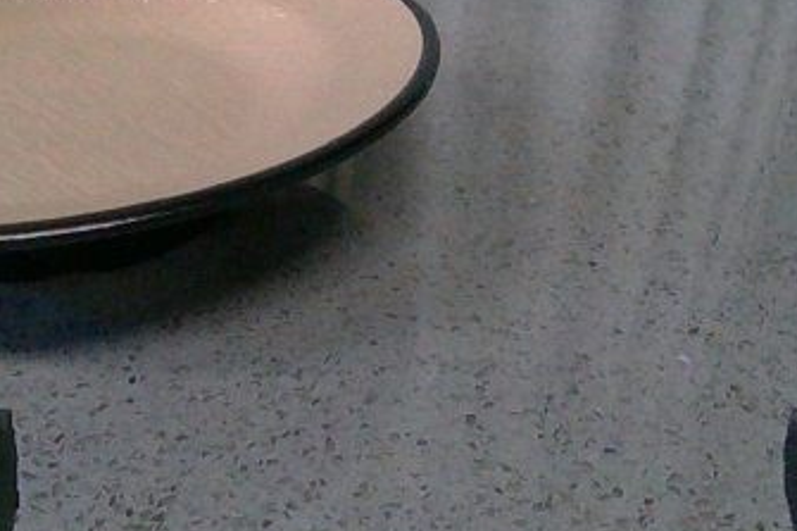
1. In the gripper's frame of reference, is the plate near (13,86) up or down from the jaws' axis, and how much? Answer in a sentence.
It's 4.7 cm down in the gripper's frame.
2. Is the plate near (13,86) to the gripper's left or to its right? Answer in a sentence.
I'd say left.
